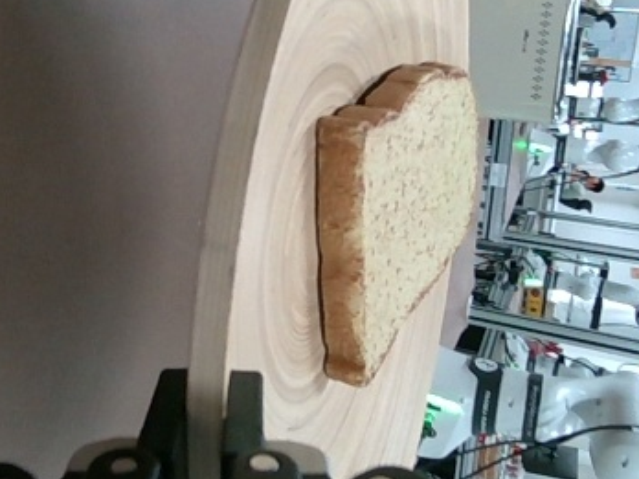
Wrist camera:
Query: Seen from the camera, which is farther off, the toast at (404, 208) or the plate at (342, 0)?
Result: Between the toast at (404, 208) and the plate at (342, 0), the greater distance from the camera belongs to the toast.
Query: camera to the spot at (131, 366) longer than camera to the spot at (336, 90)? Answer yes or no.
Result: Yes.
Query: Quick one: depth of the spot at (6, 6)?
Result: The z-distance from the camera to the spot at (6, 6) is 26.7 cm.
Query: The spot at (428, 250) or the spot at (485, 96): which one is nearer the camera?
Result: Between the spot at (428, 250) and the spot at (485, 96), the one that comes first in depth is the spot at (428, 250).
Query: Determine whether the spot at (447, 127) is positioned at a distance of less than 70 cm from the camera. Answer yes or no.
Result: Yes.
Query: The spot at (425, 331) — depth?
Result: In this image, the depth of the spot at (425, 331) is roughly 37.5 cm.
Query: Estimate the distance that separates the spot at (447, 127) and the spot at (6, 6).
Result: A straight line from the spot at (447, 127) to the spot at (6, 6) would be 18.7 cm long.
